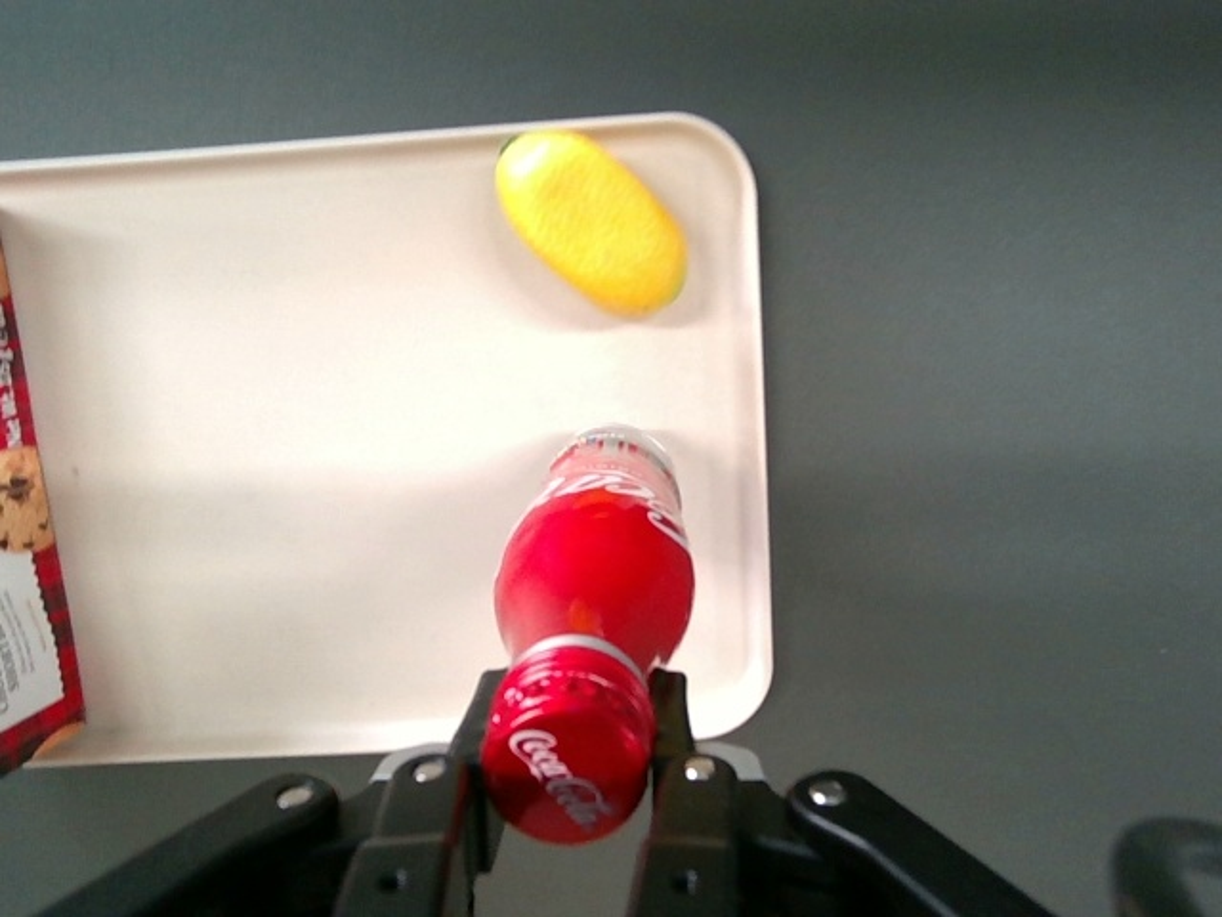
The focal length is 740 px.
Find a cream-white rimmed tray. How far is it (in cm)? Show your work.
Pixel: (289, 383)
Endpoints: (43, 454), (764, 422)
Size in pixels = √((764 - 43)² + (454 - 422)²) = 722 px
Real size ≈ 31.7 cm
Depth = focal length × real size / size in pixels = 740 × 31.7 / 722 = 32.5 cm
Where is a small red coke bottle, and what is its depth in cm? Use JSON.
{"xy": [590, 575], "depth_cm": 16.2}
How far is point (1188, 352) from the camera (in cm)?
31.1
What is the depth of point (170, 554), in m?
0.329
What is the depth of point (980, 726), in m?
0.339
